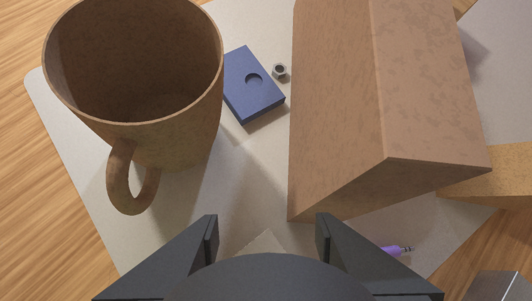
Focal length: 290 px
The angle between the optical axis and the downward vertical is 22 deg.
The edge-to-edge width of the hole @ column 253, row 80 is 1.6 cm.
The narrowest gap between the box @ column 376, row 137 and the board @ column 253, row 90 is 0.6 cm.
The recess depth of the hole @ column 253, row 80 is 0.3 cm.
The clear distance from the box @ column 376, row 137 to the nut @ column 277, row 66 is 0.6 cm.
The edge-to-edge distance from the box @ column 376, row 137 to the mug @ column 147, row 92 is 5.5 cm.
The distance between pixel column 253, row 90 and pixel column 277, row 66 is 4.0 cm.
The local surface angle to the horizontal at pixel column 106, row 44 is 88 deg.
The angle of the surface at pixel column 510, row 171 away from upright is 47 deg.
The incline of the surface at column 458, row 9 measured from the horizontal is 0 deg.
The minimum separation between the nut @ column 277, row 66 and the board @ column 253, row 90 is 0.7 cm.
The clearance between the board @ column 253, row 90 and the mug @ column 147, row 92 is 1.6 cm.
